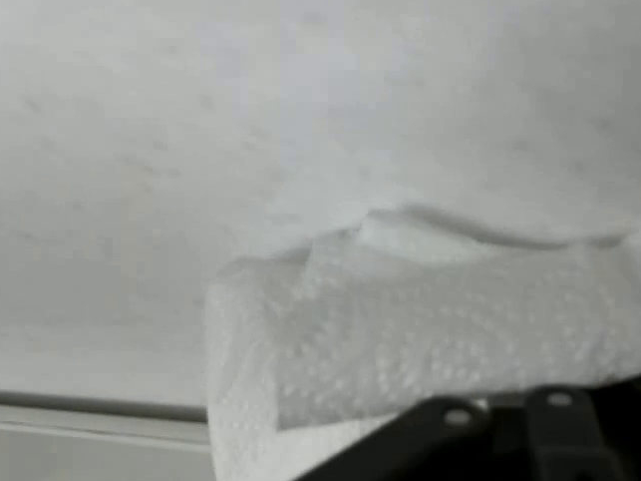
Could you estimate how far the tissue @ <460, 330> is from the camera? roughly 5.5 inches
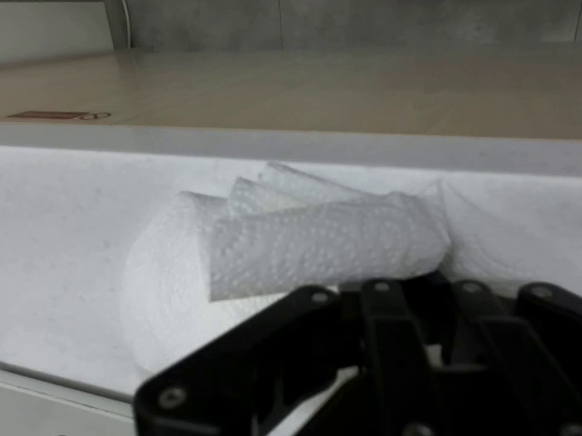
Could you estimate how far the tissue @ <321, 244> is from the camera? roughly 5.6 inches
